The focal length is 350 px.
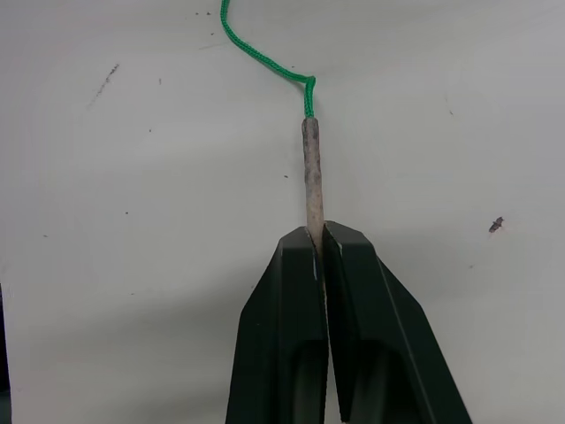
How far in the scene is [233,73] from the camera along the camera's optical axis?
5.09 inches

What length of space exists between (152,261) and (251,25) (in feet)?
0.321

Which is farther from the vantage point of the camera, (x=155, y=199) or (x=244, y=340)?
(x=155, y=199)

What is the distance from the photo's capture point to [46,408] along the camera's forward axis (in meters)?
0.101

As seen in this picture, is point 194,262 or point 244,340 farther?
point 194,262

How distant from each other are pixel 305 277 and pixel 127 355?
70 mm

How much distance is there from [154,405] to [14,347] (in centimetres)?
4.7

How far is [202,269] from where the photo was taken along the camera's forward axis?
0.367ft

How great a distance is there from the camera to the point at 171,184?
0.120m

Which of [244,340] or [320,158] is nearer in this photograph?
[244,340]

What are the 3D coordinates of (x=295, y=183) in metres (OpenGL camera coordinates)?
(0.004, 0.009, -0.116)

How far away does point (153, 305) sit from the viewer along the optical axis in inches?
4.29

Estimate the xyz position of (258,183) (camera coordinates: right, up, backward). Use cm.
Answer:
(-0.8, 1.0, -11.7)

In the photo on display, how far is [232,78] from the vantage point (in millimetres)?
129

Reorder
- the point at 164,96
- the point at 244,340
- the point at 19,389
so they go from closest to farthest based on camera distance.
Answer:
the point at 244,340 → the point at 19,389 → the point at 164,96

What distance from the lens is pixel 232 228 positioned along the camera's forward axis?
4.51 inches

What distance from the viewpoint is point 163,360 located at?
10.5 centimetres

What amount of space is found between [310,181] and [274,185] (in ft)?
0.044

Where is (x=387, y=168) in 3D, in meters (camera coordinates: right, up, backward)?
(0.037, 0.015, -0.121)

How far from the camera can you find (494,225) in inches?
4.73

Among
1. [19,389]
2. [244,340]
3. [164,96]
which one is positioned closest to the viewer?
[244,340]

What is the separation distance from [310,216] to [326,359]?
51mm
